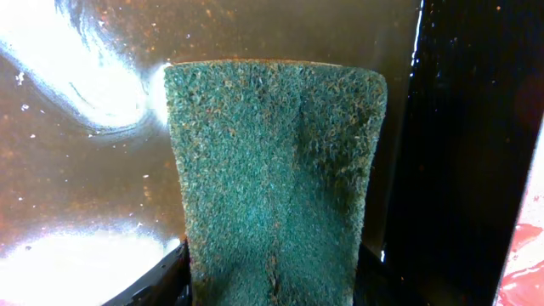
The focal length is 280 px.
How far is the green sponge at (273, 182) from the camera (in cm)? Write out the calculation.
Actual span ≈ 4.5 cm
Edges: (180, 182), (368, 182)
Span in the image = 368 − 180 = 188 px
Distance = focal length × actual span / span in the image = 280 × 4.5 / 188 = 6.7 cm
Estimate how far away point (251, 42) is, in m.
0.09
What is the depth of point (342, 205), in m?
0.07
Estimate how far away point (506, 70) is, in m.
0.07
